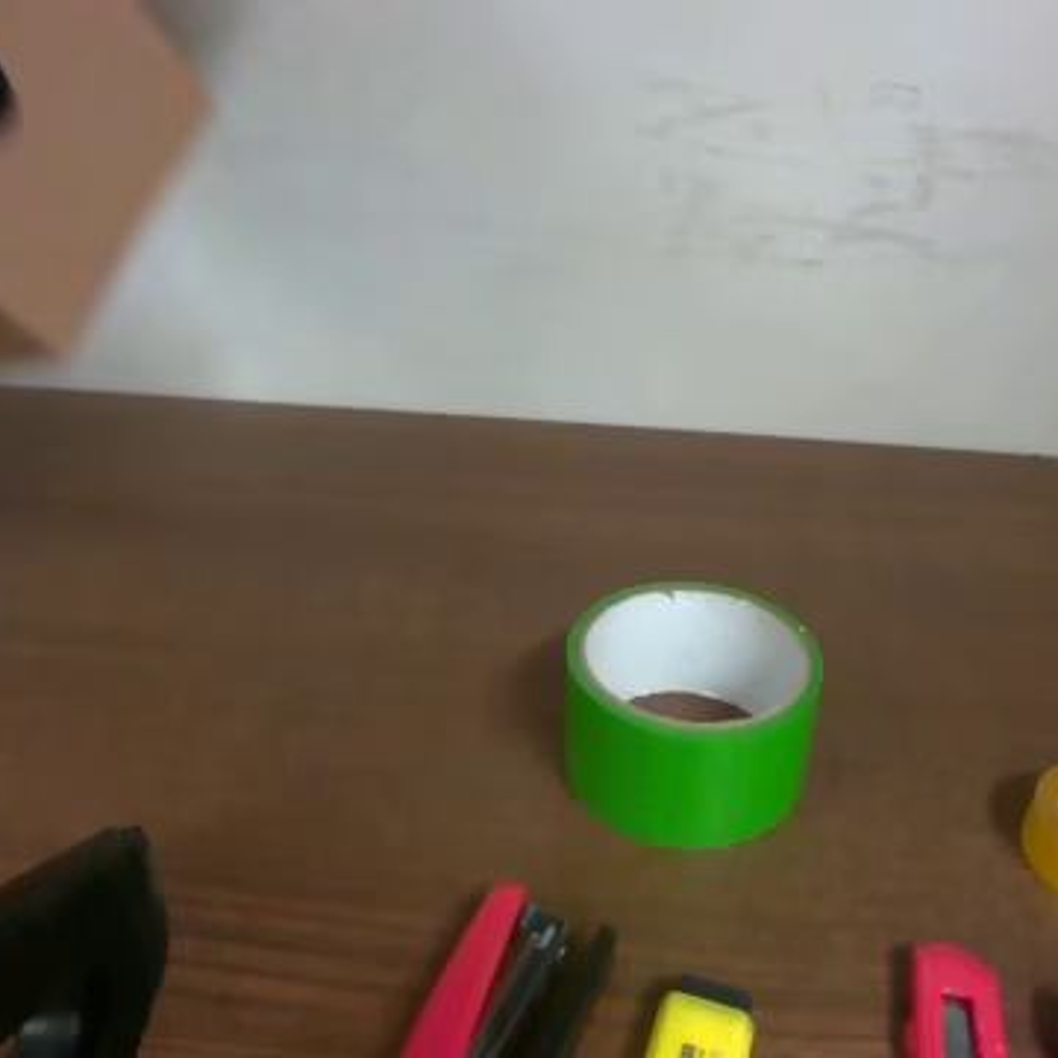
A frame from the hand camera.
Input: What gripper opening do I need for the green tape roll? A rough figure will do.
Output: 8 centimetres
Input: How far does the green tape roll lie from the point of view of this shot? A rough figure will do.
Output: 30 centimetres
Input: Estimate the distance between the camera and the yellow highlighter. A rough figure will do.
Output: 26 centimetres
